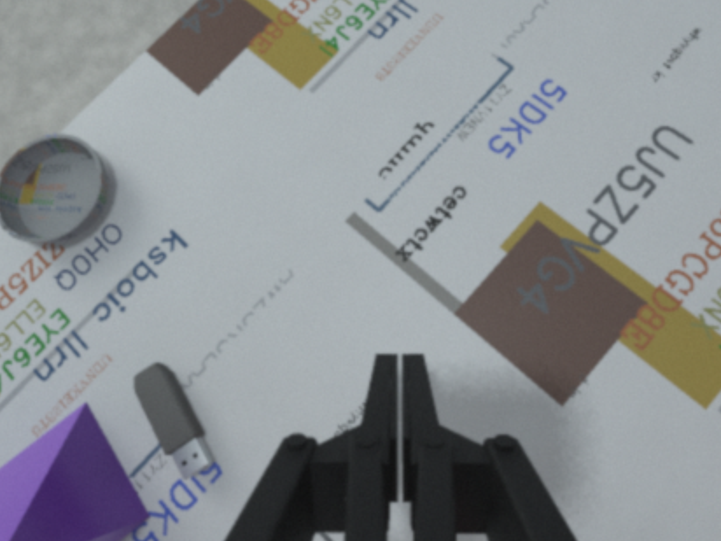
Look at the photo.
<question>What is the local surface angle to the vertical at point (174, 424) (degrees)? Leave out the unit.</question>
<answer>89</answer>
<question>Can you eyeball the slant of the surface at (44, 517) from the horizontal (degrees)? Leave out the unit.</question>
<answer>90</answer>
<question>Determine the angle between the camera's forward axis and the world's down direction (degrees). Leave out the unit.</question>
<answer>18</answer>
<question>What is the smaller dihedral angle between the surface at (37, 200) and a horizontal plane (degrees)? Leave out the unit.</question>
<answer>0</answer>
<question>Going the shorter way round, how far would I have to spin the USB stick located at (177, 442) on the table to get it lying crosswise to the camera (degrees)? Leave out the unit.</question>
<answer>57</answer>
